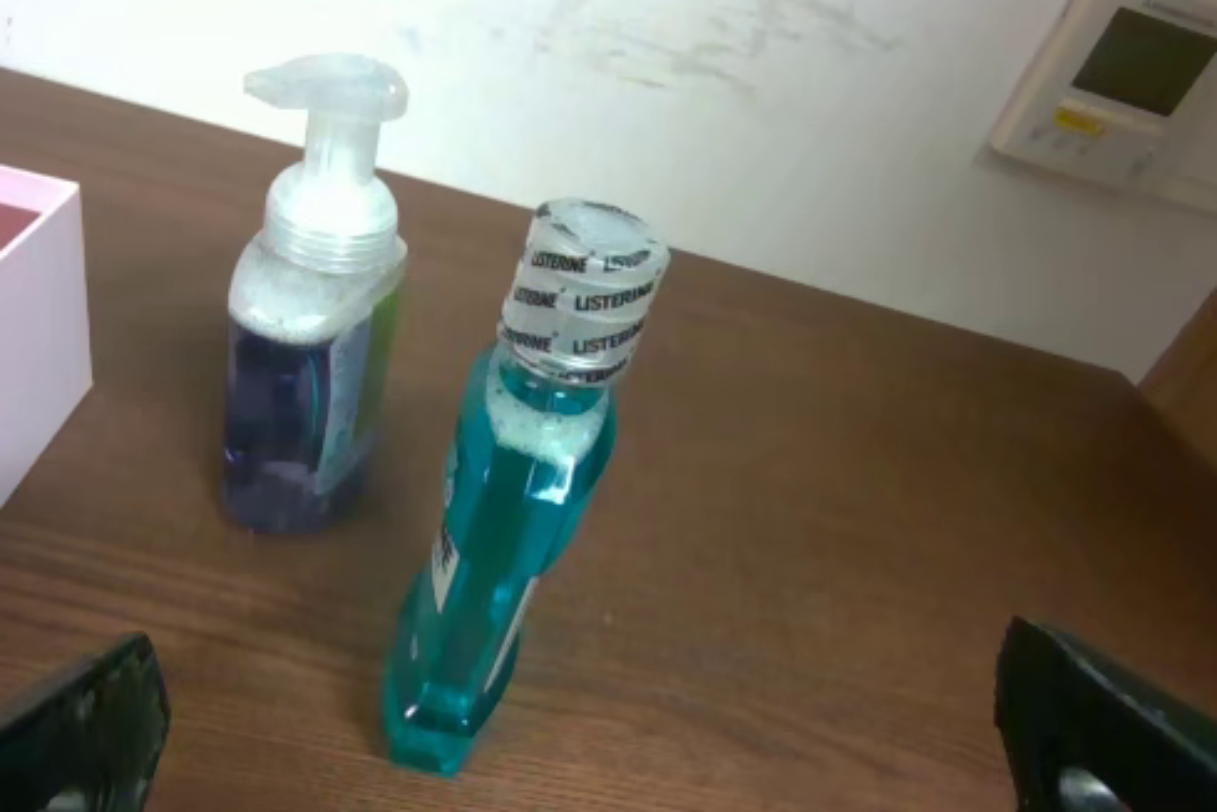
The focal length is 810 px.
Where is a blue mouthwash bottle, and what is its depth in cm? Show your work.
Position in the image: (537, 423)
Endpoints: (445, 467), (586, 508)
Size in pixels = sqrt((586 - 445)^2 + (508 - 467)^2) = 147 px
Real size ≈ 3.6 cm
Depth = focal length * real size / size in pixels = 810 * 3.6 / 147 = 19.8 cm
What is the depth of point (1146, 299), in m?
0.66
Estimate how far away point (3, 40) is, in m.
0.55
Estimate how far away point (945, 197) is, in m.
0.61
